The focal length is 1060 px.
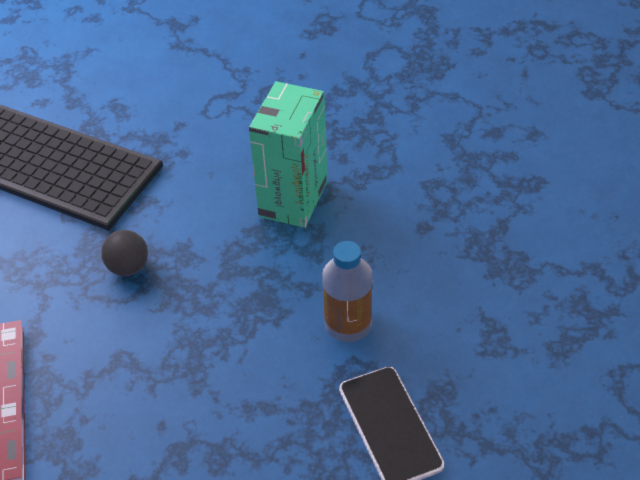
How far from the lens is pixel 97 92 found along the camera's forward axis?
60.64 inches

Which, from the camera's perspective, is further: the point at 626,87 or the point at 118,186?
the point at 626,87

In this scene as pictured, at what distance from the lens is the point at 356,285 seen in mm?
1163

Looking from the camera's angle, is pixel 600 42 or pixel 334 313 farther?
pixel 600 42

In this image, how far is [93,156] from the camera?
1.427 meters

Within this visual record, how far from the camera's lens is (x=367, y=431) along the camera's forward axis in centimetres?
114.2

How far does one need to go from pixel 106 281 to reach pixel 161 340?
0.391 ft

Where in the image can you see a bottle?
[347,294]

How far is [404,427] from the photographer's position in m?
1.144

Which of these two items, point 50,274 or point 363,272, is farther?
point 50,274

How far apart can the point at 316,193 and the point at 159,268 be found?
0.730ft

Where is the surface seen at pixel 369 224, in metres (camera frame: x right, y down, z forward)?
(0.063, -0.020, 1.352)

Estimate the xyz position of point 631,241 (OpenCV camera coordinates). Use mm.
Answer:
(388, 2, 1320)

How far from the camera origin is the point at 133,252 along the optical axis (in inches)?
50.04

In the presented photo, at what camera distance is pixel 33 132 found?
1462 mm

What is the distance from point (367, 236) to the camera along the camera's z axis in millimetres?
1339

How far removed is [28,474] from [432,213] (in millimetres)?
584

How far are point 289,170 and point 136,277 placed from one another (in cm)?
23.1

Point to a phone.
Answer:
(391, 426)
